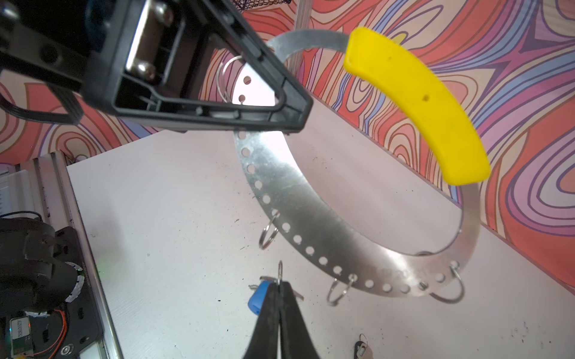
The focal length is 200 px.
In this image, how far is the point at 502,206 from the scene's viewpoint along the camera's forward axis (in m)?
0.480

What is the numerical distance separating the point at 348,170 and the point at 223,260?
37.7cm

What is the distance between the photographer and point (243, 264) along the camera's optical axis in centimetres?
37.4

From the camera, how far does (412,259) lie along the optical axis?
0.095m

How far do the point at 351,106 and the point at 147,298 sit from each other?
27.95 inches

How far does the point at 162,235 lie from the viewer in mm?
386

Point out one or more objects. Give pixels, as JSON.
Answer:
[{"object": "blue-tagged key", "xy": [256, 298]}]

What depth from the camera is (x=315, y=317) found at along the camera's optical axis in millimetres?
339

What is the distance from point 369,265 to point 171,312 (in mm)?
346

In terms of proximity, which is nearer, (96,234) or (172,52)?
(172,52)

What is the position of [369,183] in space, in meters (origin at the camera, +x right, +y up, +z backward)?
(0.243, -0.011, -0.524)

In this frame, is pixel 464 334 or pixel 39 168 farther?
pixel 39 168

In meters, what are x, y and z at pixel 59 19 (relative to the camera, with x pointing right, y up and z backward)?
(-0.076, 0.053, -0.071)

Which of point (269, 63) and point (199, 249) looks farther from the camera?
point (199, 249)

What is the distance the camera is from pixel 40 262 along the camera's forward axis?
0.234 m

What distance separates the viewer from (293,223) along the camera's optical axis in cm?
10.0

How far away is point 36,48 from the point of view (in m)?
0.065

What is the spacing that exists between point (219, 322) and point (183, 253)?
129 millimetres
